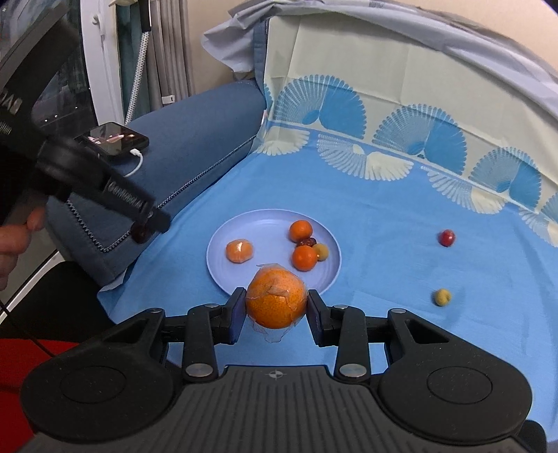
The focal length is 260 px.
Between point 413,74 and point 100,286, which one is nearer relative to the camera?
point 100,286

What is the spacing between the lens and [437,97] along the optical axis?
1.684ft

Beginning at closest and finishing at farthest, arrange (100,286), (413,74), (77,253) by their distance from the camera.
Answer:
1. (77,253)
2. (100,286)
3. (413,74)

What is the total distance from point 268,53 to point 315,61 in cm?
14.9

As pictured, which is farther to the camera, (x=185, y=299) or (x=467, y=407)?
(x=185, y=299)

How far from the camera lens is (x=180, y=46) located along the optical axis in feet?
2.672

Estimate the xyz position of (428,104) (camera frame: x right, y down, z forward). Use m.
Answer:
(0.391, -0.337, 0.533)

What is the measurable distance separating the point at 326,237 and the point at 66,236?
1.274 ft

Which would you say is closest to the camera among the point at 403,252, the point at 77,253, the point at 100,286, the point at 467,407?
the point at 467,407

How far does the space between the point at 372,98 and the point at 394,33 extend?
0.669ft

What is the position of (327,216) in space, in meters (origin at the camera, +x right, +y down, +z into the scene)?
(0.092, -0.032, 0.480)

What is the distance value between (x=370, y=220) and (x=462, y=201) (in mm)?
287

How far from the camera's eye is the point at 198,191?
518 mm

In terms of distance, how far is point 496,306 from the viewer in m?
0.307

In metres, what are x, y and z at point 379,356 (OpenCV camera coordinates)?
(0.123, 0.149, 0.275)

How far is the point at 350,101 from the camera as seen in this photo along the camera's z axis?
61.6cm

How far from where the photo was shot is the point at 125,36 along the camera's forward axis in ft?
2.083

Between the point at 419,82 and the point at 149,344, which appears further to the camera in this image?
the point at 419,82

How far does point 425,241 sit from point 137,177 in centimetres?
50.8

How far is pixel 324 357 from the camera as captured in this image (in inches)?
11.06

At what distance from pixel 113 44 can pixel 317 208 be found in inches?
40.51

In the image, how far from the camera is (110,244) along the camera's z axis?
32.3 cm

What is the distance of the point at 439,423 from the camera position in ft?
0.111
